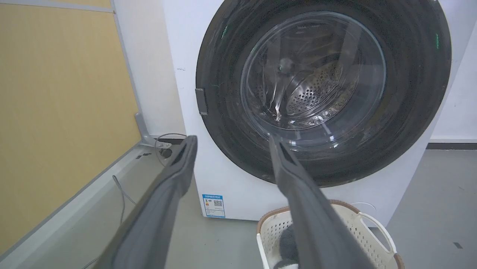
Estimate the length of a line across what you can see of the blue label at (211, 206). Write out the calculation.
Real span ≈ 7.2 cm
Endpoints: (203, 207), (223, 205)
Span in the image = sqrt((223 - 203)^2 + (207 - 205)^2) = 20 px
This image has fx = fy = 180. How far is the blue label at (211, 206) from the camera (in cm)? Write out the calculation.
Distance from the camera = focal length * real span / span in the image = 180 * 7.2 / 20 = 64.8 cm
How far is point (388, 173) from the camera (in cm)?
47.6
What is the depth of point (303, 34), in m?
0.376
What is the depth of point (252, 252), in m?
0.569
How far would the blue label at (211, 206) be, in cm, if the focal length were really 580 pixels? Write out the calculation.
Distance from the camera = focal length * real span / span in the image = 580 * 7.2 / 20 = 208.8 cm
